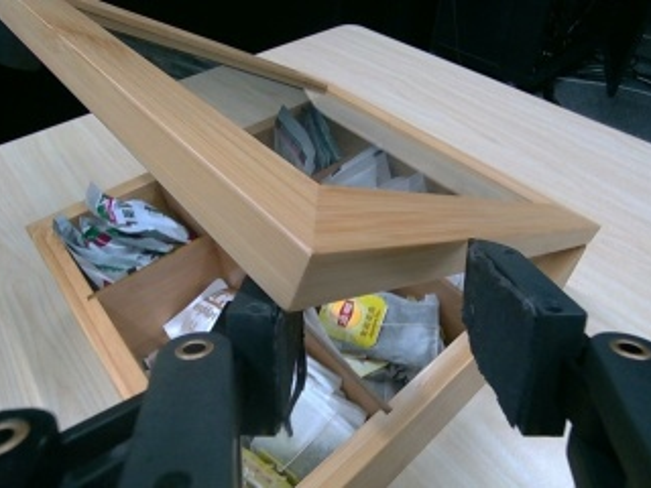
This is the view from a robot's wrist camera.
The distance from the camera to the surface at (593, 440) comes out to 6.3 cm.
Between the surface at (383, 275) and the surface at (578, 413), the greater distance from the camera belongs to the surface at (383, 275).
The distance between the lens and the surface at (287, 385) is 7.8 cm.
